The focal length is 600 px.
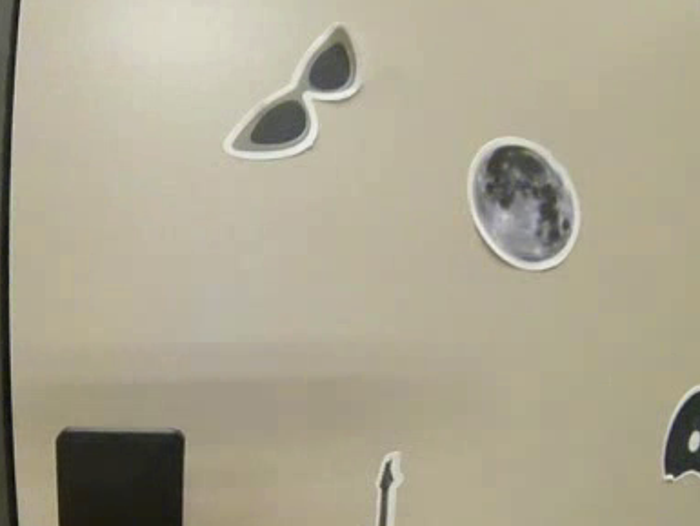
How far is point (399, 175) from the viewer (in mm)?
181

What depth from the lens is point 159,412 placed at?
152 mm

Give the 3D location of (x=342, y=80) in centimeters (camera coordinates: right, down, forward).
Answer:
(0.2, -6.4, 17.9)

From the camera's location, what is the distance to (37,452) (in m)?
0.137

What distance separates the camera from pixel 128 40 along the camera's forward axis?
0.161 m

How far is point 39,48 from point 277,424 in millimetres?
146

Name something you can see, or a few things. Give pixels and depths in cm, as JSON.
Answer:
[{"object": "moon", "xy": [522, 202], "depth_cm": 19.3}]

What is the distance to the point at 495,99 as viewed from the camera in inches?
7.68

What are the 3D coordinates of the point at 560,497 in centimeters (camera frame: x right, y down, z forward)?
(8.3, 8.7, 19.1)

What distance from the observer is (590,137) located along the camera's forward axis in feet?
0.675

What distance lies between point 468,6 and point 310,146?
95 mm

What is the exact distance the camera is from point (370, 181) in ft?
0.584

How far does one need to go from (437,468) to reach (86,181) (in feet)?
0.471

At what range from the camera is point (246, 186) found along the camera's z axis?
0.546ft
